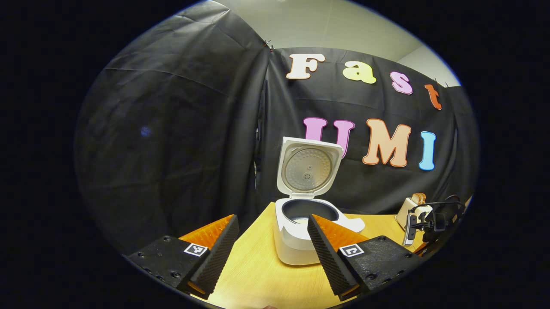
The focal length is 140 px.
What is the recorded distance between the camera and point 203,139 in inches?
19.35

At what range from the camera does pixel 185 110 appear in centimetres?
37.0

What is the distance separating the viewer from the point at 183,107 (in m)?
0.359

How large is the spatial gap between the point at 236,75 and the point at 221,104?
0.213m

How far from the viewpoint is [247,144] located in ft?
2.515

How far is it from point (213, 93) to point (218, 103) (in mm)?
60

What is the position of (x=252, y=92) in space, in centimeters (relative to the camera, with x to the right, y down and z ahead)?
(-13.7, -43.5, 74.2)

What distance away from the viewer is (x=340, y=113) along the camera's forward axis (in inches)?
28.50

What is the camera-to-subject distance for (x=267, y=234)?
1.465ft

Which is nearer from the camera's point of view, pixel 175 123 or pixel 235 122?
pixel 175 123

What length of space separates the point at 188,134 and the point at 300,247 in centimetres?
51.9

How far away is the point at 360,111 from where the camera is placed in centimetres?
66.7

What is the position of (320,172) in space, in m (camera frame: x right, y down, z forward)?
(0.170, 0.070, 0.495)

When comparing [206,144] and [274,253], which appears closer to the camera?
[274,253]

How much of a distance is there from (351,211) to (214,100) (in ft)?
3.427

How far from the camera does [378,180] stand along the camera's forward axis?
0.653 metres

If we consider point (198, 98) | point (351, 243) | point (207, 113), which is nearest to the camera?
point (351, 243)

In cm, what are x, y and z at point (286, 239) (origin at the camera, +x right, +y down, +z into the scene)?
(2.6, 21.1, 25.5)

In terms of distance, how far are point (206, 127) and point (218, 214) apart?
1.651 feet

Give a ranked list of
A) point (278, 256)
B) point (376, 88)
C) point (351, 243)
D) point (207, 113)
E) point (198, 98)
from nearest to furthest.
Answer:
1. point (351, 243)
2. point (278, 256)
3. point (198, 98)
4. point (207, 113)
5. point (376, 88)

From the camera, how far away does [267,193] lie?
0.868m

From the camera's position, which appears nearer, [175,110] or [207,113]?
[175,110]

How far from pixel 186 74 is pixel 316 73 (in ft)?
2.634
